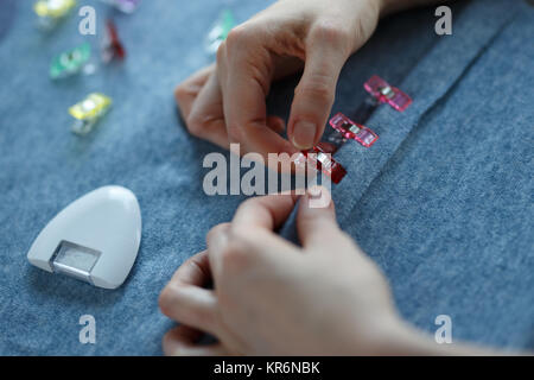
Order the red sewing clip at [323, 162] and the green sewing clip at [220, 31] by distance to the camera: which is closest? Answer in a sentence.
Looking at the red sewing clip at [323, 162] and the green sewing clip at [220, 31], what sits nearer the lens is the red sewing clip.
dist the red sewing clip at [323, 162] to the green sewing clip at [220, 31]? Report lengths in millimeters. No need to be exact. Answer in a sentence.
A straight line from the red sewing clip at [323, 162] to the green sewing clip at [220, 31] would be 118 mm long.
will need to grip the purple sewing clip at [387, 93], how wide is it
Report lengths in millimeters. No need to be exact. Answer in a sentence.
To fit around the purple sewing clip at [387, 93], the fingers should spread 10 mm.
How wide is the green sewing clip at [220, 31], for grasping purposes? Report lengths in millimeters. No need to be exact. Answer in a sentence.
The breadth of the green sewing clip at [220, 31] is about 10 mm.
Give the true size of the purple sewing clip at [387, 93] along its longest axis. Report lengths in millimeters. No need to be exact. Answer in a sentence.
Physically, the purple sewing clip at [387, 93] is about 24 mm in length.
